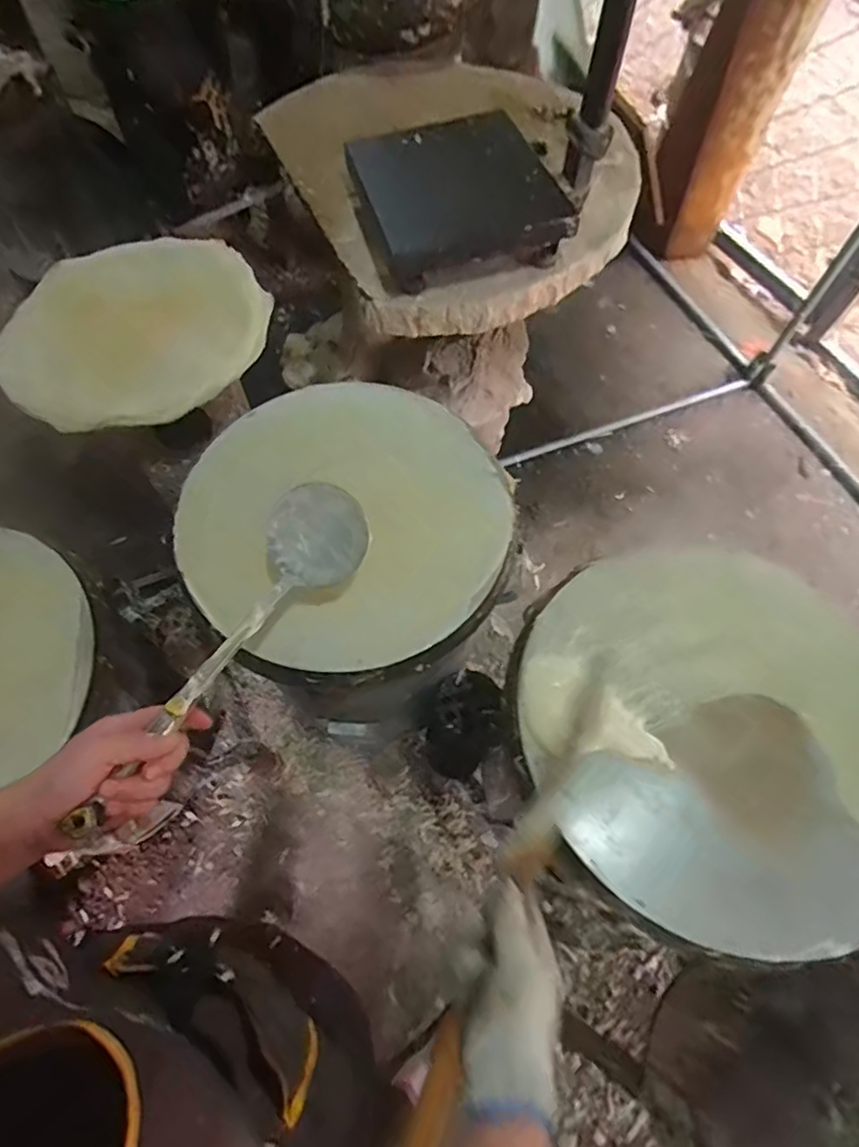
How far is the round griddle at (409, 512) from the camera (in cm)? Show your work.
Edge pixels: (173, 527), (514, 527)
True span ≈ 42.4 cm
Span in pixels = 514 - 173 = 341 px
Focal length ≈ 600 px
Depth = focal length * true span / span in pixels = 600 * 42.4 / 341 = 74.6 cm
